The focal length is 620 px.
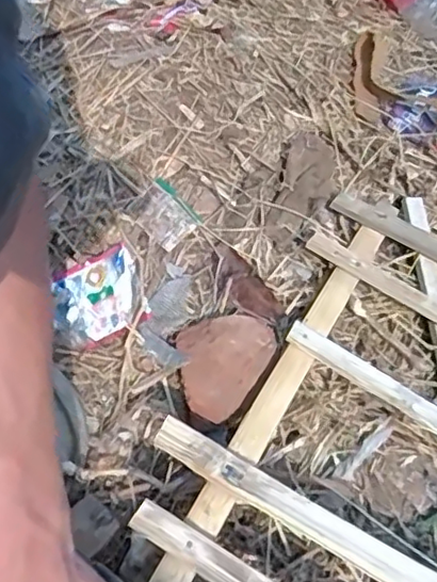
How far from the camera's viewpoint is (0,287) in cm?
35.7

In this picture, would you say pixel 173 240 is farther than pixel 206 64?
No

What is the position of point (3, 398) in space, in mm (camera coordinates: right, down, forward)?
(-116, 57, 346)

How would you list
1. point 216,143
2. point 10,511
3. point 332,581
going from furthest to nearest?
1. point 216,143
2. point 332,581
3. point 10,511

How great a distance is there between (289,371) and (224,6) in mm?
435

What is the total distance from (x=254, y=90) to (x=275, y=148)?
77 millimetres

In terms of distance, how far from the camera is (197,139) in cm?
60.3

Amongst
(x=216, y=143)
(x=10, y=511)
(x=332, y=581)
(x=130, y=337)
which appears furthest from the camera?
(x=216, y=143)

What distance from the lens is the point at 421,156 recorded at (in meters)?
0.614

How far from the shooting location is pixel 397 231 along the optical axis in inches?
21.26

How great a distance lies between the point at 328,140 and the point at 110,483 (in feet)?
1.225

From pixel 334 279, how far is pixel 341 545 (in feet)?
0.694

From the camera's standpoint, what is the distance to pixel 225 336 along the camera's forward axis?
505 millimetres

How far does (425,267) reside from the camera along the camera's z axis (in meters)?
0.538

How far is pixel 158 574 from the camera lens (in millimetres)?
392

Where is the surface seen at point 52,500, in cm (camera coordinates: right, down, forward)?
(-8.9, 11.2, 34.7)

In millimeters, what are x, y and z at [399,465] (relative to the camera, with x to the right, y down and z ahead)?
(139, 133, 476)

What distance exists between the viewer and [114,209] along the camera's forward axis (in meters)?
0.578

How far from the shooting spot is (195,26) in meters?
0.646

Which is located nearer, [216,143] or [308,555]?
[308,555]

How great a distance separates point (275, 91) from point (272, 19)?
109 mm

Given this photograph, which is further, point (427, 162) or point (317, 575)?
point (427, 162)

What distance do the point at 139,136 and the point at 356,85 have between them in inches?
9.51
